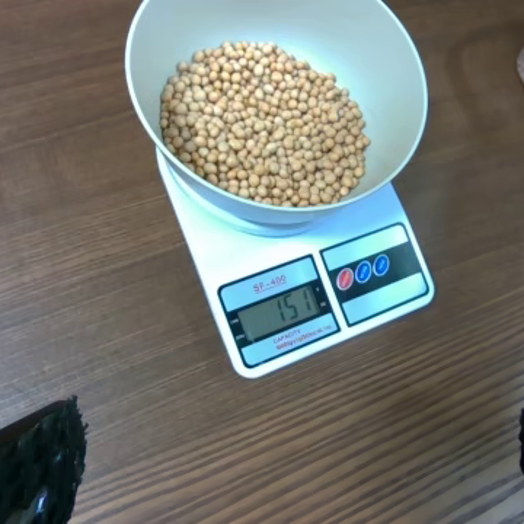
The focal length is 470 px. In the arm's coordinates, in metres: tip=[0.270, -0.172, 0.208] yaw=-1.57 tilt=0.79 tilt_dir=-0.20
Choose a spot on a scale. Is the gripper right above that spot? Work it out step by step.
Scale: at (211, 255)
Where the gripper would land: (245, 418)
Offset right in the image ~ -0.028 m
Offset up in the image ~ 0.099 m
Image right, in the arm's axes = (cos(yaw), sin(yaw)) = (cos(-1.57), sin(-1.57)) = (0.001, -1.000)
Image up, in the arm's axes = (-sin(yaw), cos(yaw)) = (1.000, 0.001)
Move = offset right * image right + offset up * image up = -0.028 * (0.001, -1.000) + 0.099 * (1.000, 0.001) = (0.099, 0.028) m
Target = tip + move = (0.270, -0.172) + (0.099, 0.028) = (0.369, -0.144) m
Distance to move = sqrt(0.099**2 + 0.028**2) = 0.103 m
Lined up (within 0.02 m)? 0.103 >= 0.02, so no
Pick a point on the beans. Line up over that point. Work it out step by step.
Beans: at (262, 124)
Where the gripper would land: (245, 418)
Offset right in the image ~ -0.002 m
Offset up in the image ~ 0.179 m
Image right, in the arm's axes = (cos(yaw), sin(yaw)) = (cos(-1.57), sin(-1.57)) = (0.001, -1.000)
Image up, in the arm's axes = (-sin(yaw), cos(yaw)) = (1.000, 0.001)
Move = offset right * image right + offset up * image up = -0.002 * (0.001, -1.000) + 0.179 * (1.000, 0.001) = (0.179, 0.002) m
Target = tip + move = (0.270, -0.172) + (0.179, 0.002) = (0.449, -0.170) m
Distance to move = sqrt(0.179**2 + 0.002**2) = 0.179 m
Lined up to begin with (within 0.02 m)? 0.179 >= 0.02, so no
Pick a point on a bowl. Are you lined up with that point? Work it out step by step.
Bowl: at (393, 73)
Where the gripper would land: (245, 418)
Offset right in the image ~ 0.078 m
Offset up in the image ~ 0.210 m
Image right, in the arm's axes = (cos(yaw), sin(yaw)) = (cos(-1.57), sin(-1.57)) = (0.001, -1.000)
Image up, in the arm's axes = (-sin(yaw), cos(yaw)) = (1.000, 0.001)
Move = offset right * image right + offset up * image up = 0.078 * (0.001, -1.000) + 0.210 * (1.000, 0.001) = (0.210, -0.078) m
Target = tip + move = (0.270, -0.172) + (0.210, -0.078) = (0.480, -0.250) m
Distance to move = sqrt(0.210**2 + (-0.078)**2) = 0.224 m
Lined up (within 0.02 m)? 0.224 >= 0.02, so no
